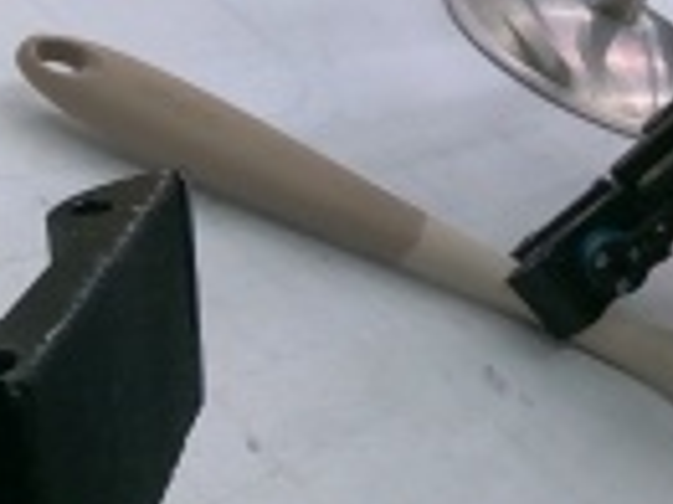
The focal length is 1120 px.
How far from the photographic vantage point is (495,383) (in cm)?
28.5

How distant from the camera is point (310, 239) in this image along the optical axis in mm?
305

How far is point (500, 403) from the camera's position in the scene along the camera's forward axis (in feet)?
0.913

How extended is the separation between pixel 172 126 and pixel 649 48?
0.886ft

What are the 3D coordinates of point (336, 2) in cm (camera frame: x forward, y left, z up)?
(43.0, -0.1, 9.7)

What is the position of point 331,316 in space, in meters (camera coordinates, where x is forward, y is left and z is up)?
(0.283, 0.000, -0.016)

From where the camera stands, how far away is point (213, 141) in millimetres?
294

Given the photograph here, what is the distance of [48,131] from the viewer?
0.304 m

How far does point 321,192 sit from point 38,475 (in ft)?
0.753

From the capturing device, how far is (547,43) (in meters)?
0.454

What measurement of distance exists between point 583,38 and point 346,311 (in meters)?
0.233

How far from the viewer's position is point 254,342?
26.7 centimetres

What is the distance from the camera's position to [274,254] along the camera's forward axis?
0.966ft

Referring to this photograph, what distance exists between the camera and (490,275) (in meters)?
0.306

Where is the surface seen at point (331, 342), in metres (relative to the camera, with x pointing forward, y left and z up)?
(0.275, 0.000, -0.022)
